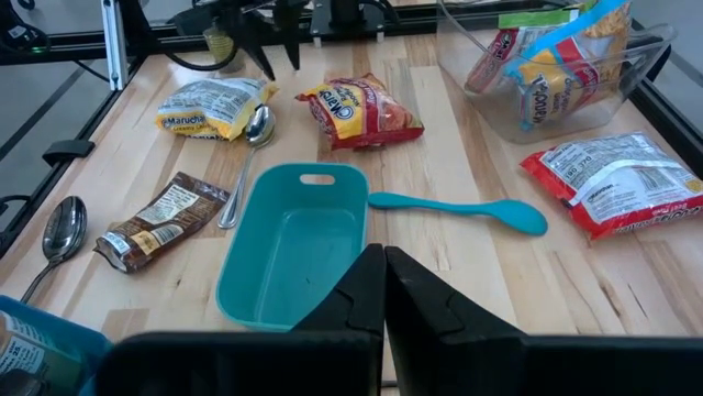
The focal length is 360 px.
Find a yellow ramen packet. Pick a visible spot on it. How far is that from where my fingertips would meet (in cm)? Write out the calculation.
Where the fingertips would meet: pixel (385, 260), depth ≈ 10.9 cm
Yellow ramen packet: pixel (205, 111), depth ≈ 43.7 cm
Forward = object depth - fingertip depth = 43.7 - 10.9 = 32.8 cm
Right of the fingertips ≈ -18.9 cm
Down from the fingertips ≈ -12.7 cm
Straight-line distance = √(forward² + right² + down²) = √(32.8² + (-18.9)² + (-12.7)²) = 39.9 cm
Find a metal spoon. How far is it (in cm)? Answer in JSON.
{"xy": [259, 127], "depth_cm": 44.6}
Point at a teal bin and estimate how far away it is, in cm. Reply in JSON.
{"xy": [299, 243], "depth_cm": 34.6}
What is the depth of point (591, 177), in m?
0.329
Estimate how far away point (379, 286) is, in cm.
7.5
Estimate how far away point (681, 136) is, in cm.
38.9
